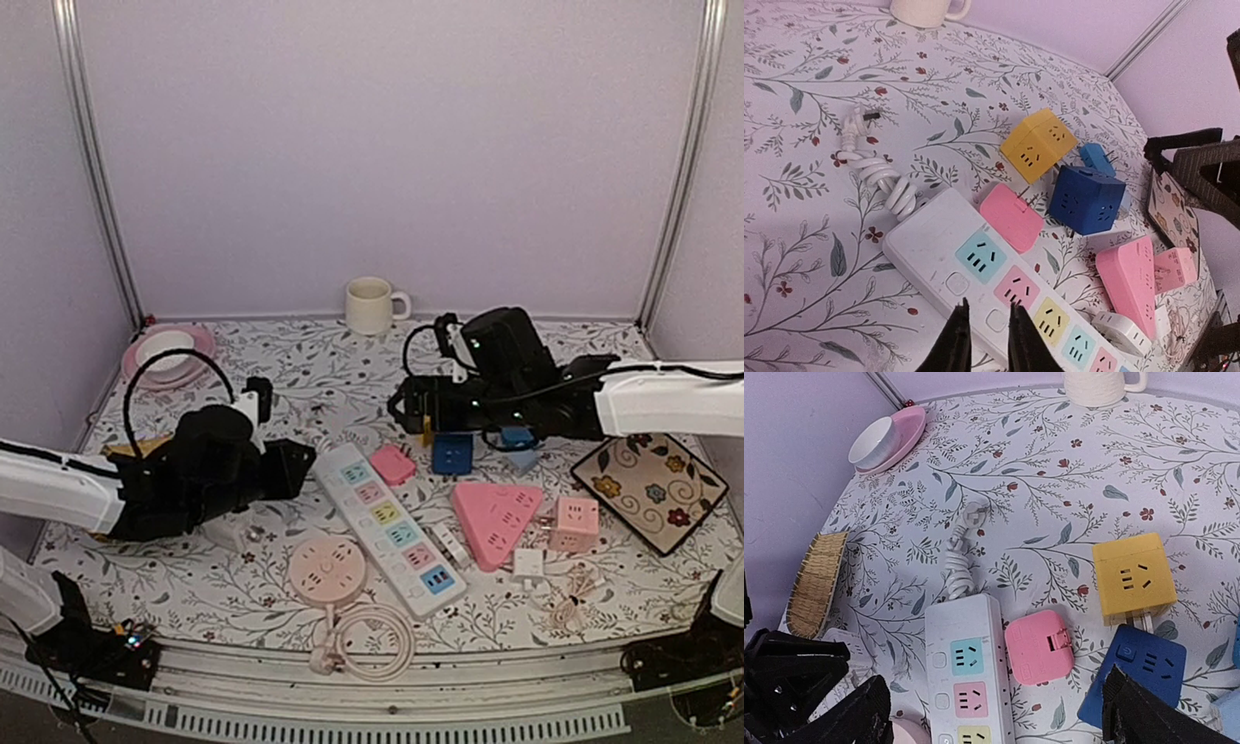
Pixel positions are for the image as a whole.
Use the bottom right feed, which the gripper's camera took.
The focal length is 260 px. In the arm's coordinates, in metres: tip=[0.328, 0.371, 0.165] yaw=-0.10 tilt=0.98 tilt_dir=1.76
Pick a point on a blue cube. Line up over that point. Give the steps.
Blue cube: at (1135, 670)
Where the gripper would land: (1061, 682)
Gap right in the image ≈ 0.062 m
Gap up in the image ≈ 0.002 m
Image right, in the arm's axes = (cos(yaw), sin(yaw)) = (cos(-0.10), sin(-0.10)) = (0.995, -0.100)
Image up, in the arm's axes = (-sin(yaw), cos(yaw)) = (0.100, 0.995)
Move = gap right · image right + gap up · image up = 0.062 · (0.995, -0.100) + 0.002 · (0.100, 0.995) = (0.062, -0.004) m
New position = tip + move = (0.328, 0.371) + (0.062, -0.004) = (0.390, 0.367) m
Length of the move = √(0.062² + (-0.004)²) = 0.062 m
Lined up before the move (within 0.02 m)? 0.062 ≥ 0.02, so no
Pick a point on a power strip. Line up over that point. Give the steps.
Power strip: at (965, 670)
Where the gripper would land: (1061, 682)
Gap right in the image ≈ -0.083 m
Gap up in the image ≈ 0.015 m
Image right, in the arm's axes = (cos(yaw), sin(yaw)) = (cos(-0.10), sin(-0.10)) = (0.995, -0.100)
Image up, in the arm's axes = (-sin(yaw), cos(yaw)) = (0.100, 0.995)
Move = gap right · image right + gap up · image up = -0.083 · (0.995, -0.100) + 0.015 · (0.100, 0.995) = (-0.081, 0.023) m
New position = tip + move = (0.328, 0.371) + (-0.081, 0.023) = (0.247, 0.394) m
Length of the move = √((-0.081)² + 0.023²) = 0.084 m
Lined up before the move (within 0.02 m)? 0.084 ≥ 0.02, so no
